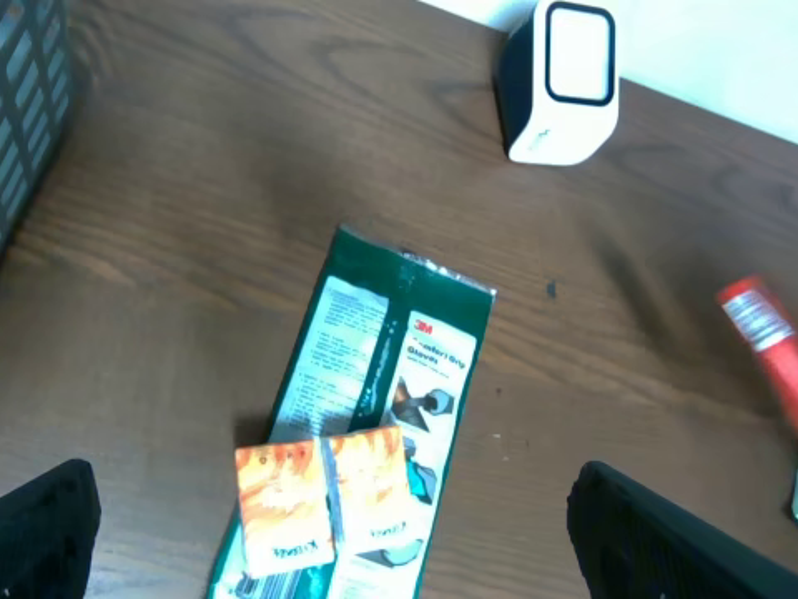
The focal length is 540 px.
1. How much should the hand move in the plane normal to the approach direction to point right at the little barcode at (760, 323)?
0.254 m right / 0.079 m down
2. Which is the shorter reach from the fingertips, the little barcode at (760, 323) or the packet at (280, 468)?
Nearer: the packet
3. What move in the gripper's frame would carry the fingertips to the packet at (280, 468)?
0.031 m left / 0.170 m down / 0.186 m forward
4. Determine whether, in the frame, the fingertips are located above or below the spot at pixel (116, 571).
Above
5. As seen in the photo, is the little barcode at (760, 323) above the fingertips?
Yes
